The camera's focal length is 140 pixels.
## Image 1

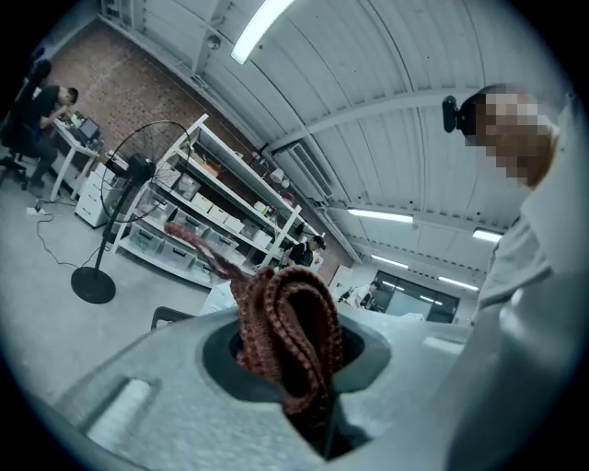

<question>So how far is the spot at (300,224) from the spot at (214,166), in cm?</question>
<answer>171</answer>
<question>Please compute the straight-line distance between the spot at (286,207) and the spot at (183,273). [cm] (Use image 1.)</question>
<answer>186</answer>
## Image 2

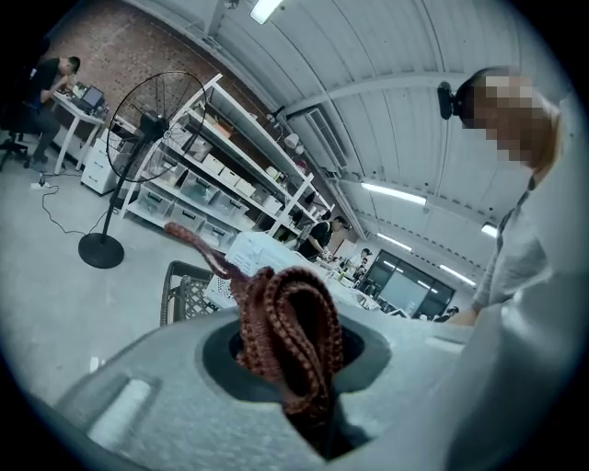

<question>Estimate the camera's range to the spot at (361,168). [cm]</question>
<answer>263</answer>
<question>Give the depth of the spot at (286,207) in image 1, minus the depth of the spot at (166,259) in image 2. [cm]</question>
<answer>123</answer>
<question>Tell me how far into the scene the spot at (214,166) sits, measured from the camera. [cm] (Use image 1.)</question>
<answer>160</answer>
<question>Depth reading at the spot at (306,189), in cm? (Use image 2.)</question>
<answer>256</answer>
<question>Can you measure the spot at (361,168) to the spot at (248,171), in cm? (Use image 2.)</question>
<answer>226</answer>
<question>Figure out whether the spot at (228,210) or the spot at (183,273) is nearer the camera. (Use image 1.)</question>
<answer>spot at (183,273)</answer>
